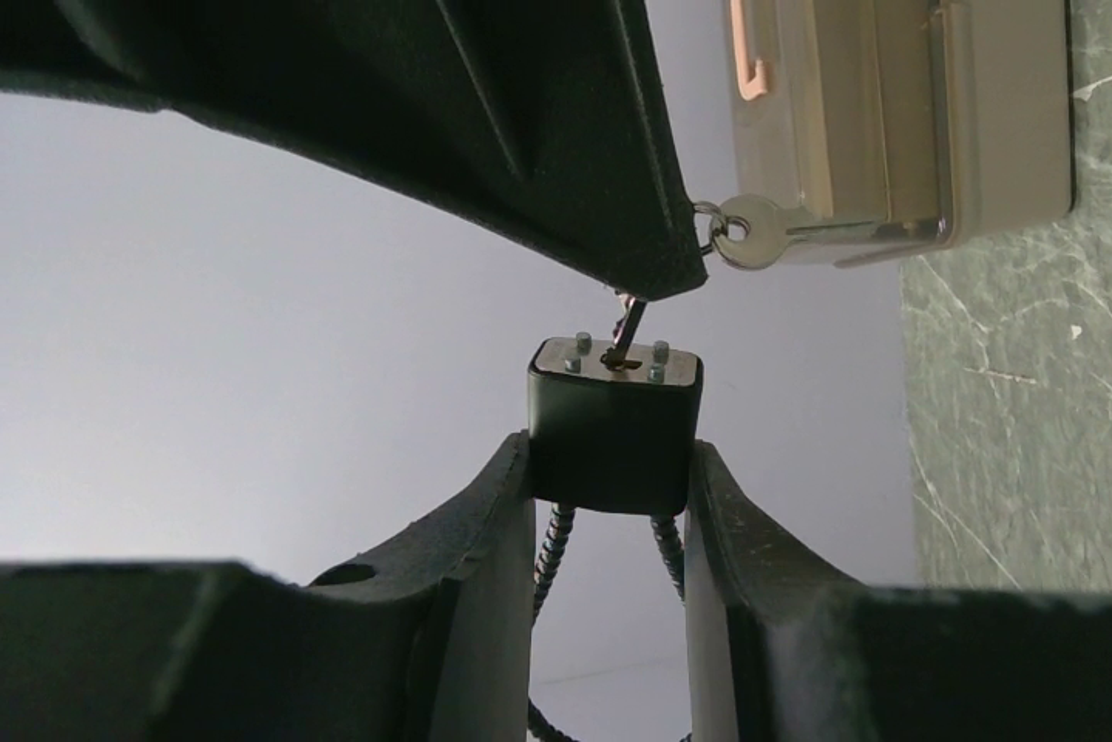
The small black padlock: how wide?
3.1 centimetres.
